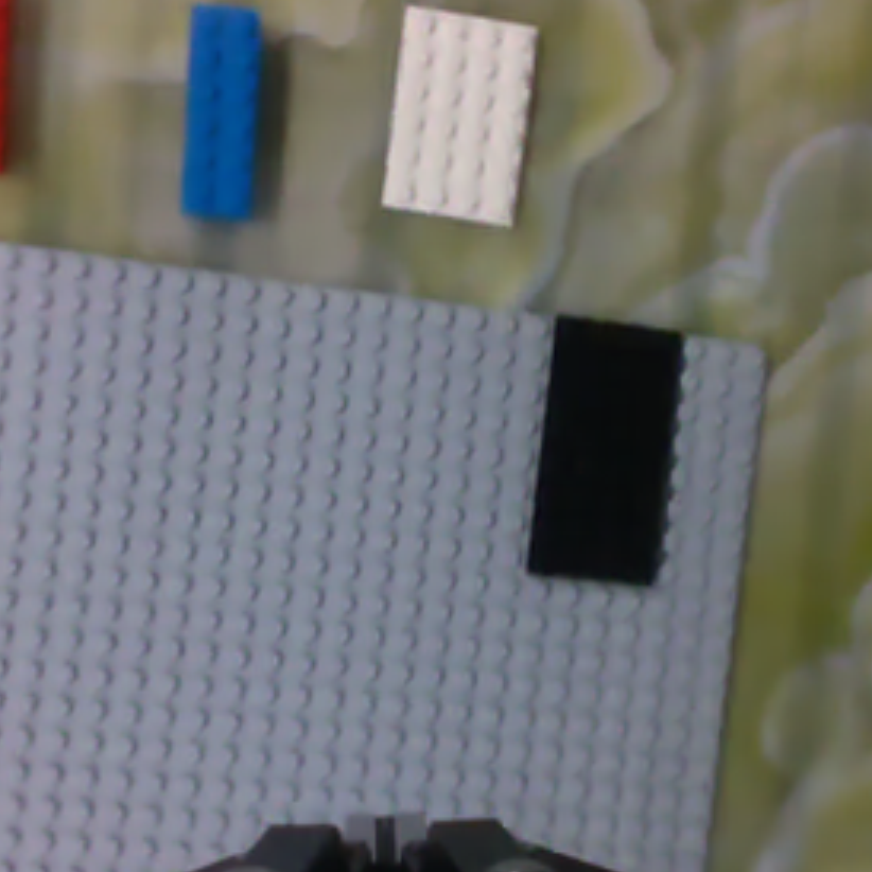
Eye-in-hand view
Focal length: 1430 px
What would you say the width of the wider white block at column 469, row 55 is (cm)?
3.2

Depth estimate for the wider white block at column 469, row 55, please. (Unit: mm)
347

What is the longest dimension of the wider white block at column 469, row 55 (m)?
0.048

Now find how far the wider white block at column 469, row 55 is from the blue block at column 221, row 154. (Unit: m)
0.065

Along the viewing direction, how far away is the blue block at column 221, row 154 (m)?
0.333

